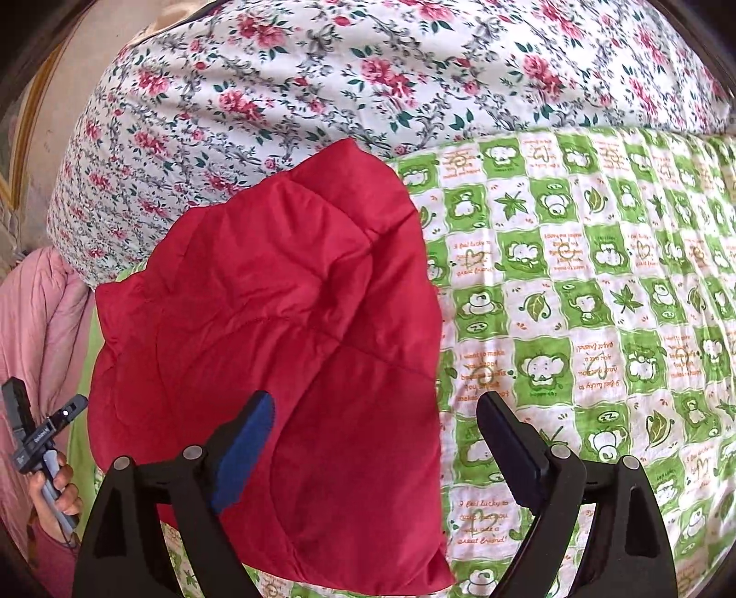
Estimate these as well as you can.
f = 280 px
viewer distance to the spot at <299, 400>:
13.5 centimeters.
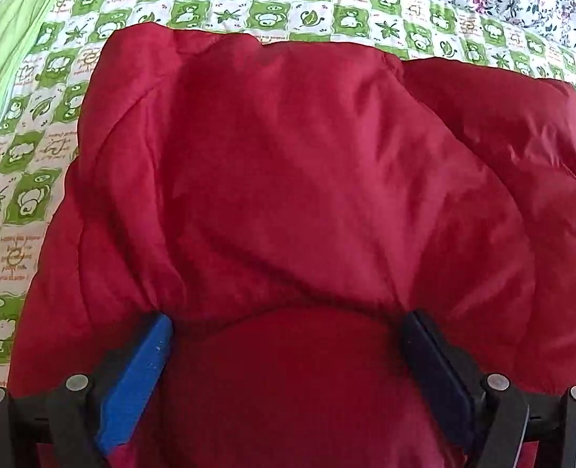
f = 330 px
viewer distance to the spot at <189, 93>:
11.0 centimeters.
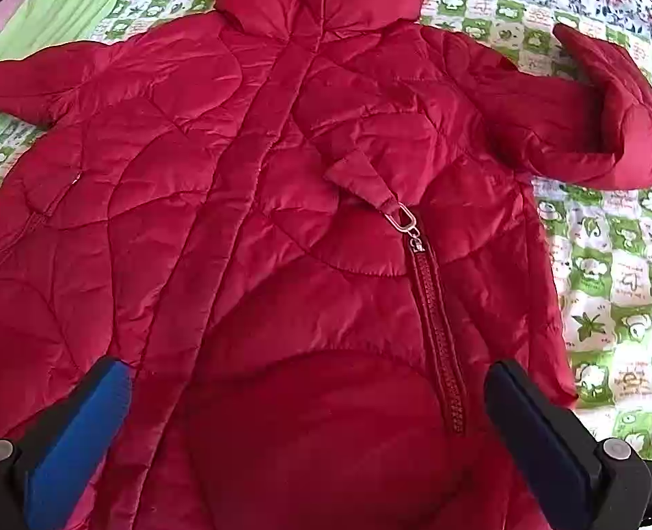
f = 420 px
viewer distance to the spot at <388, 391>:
20.9 centimeters.
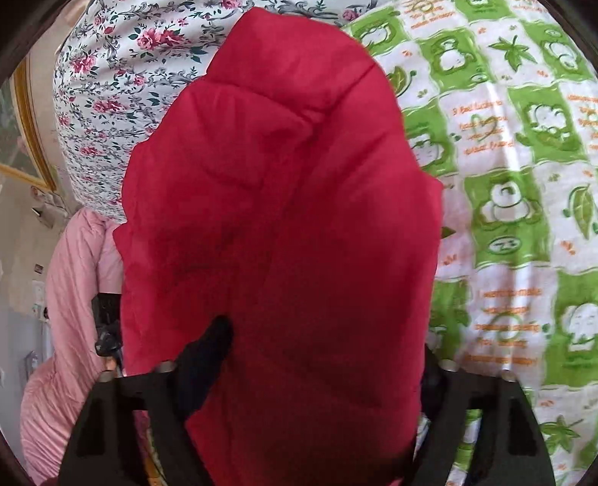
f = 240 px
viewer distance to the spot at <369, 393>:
6.2 centimeters.
